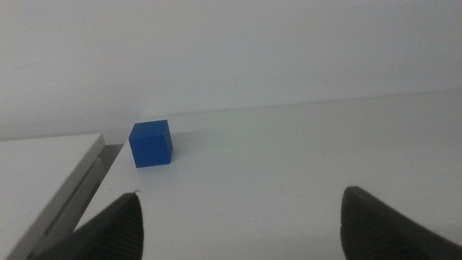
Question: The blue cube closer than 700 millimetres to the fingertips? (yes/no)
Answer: Yes.

